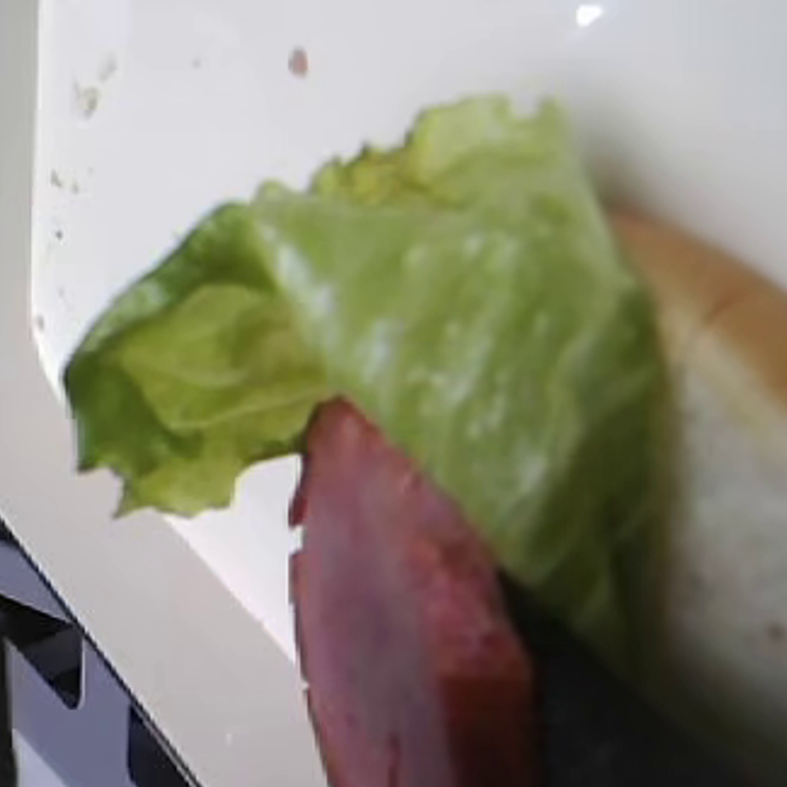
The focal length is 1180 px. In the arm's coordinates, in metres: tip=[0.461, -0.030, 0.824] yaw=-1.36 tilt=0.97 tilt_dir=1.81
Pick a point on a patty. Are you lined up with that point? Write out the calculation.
Patty: pixel (408, 734)
Going straight down, the gripper lands at: (345, 669)
Offset right in the image ≈ 0.014 m
Offset up in the image ≈ 0.002 m
Image right, in the arm's axes = (cos(yaw), sin(yaw)) = (cos(-1.36), sin(-1.36)) = (0.209, -0.978)
Image up, in the arm's axes = (-sin(yaw), cos(yaw)) = (0.978, 0.209)
Move = offset right × image right + offset up × image up = 0.014 × (0.209, -0.978) + 0.002 × (0.978, 0.209) = (0.005, -0.013) m
New position = tip + move = (0.461, -0.030) + (0.005, -0.013) = (0.466, -0.043) m
Distance to move = √(0.005² + (-0.013)²) = 0.014 m
Lined up (within 0.02 m)? 0.014 < 0.02, so yes
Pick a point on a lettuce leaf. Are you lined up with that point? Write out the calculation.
Lettuce leaf: pixel (417, 347)
Going straight down, the gripper lands at: (345, 669)
Offset right in the image ≈ 0.007 m
Offset up in the image ≈ 0.039 m
Image right, in the arm's axes = (cos(yaw), sin(yaw)) = (cos(-1.36), sin(-1.36)) = (0.209, -0.978)
Image up, in the arm's axes = (-sin(yaw), cos(yaw)) = (0.978, 0.209)
Move = offset right × image right + offset up × image up = 0.007 × (0.209, -0.978) + 0.039 × (0.978, 0.209) = (0.040, 0.001) m
New position = tip + move = (0.461, -0.030) + (0.040, 0.001) = (0.501, -0.029) m
Distance to move = √(0.040² + 0.001²) = 0.040 m
Lined up (within 0.02 m)? 0.040 ≥ 0.02, so no
